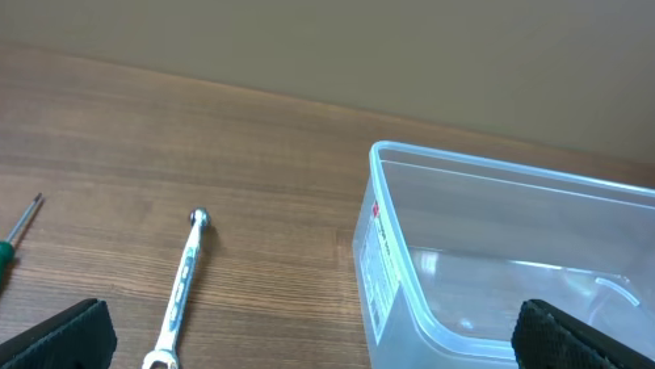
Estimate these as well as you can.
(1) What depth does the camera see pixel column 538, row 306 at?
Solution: About 8.9 centimeters
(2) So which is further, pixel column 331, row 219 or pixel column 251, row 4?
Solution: Pixel column 251, row 4
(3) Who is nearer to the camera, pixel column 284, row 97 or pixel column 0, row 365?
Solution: Pixel column 0, row 365
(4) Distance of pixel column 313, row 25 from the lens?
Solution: About 55.7 centimeters
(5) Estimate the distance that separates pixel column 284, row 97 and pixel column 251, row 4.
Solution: About 12.9 centimeters
